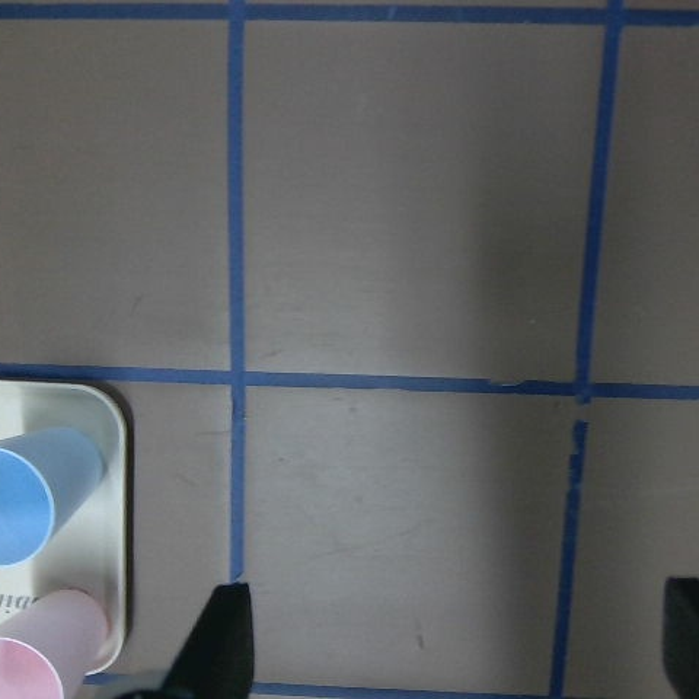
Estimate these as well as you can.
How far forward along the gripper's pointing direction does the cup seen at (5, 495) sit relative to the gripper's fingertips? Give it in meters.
Something like 0.292 m.

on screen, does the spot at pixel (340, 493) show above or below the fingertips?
In the 2D image, the spot at pixel (340, 493) is above the fingertips.

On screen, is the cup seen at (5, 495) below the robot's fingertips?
No.

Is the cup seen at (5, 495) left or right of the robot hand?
Should be left.

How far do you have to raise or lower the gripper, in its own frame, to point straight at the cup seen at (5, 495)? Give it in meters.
Shift 0.075 m down.

